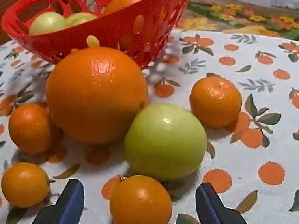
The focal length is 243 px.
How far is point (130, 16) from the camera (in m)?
0.183
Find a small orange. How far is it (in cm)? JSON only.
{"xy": [140, 204], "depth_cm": 12.4}
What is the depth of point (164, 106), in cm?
15.4
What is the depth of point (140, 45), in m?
0.225
